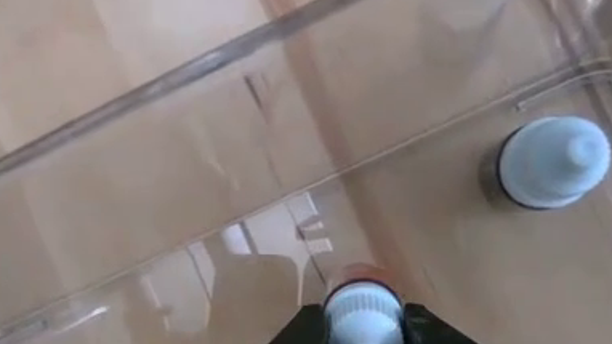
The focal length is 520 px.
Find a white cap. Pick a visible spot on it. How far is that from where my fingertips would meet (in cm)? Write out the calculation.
Where the fingertips would meet: at (368, 324), depth: about 10.9 cm
White cap: at (556, 154), depth: about 8.9 cm
Ahead = object depth - fingertip depth = 8.9 - 10.9 = -2.0 cm
Right of the fingertips: about 3.0 cm
Down from the fingertips: about -3.3 cm
Straight-line distance = sqrt(ahead^2 + right^2 + down^2) = sqrt((-2.0)^2 + 3.0^2 + (-3.3)^2) = 4.9 cm
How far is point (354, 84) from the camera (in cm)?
13.9
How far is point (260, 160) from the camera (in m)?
0.14
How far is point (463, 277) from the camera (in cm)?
13.8
